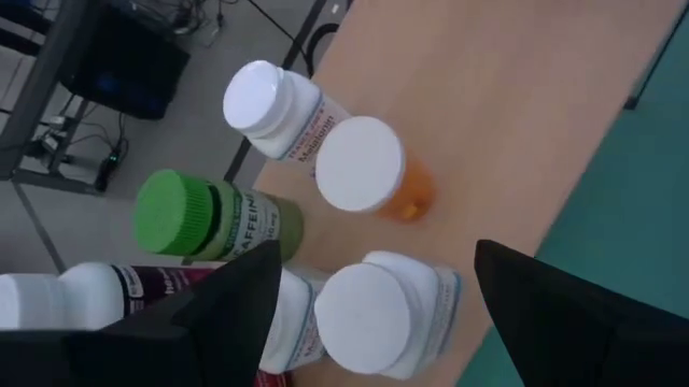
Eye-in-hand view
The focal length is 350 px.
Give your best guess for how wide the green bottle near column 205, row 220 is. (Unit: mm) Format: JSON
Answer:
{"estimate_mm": 43}
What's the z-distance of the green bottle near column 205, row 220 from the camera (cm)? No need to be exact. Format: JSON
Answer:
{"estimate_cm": 17}
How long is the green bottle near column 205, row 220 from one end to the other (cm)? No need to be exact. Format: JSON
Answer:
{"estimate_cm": 10}
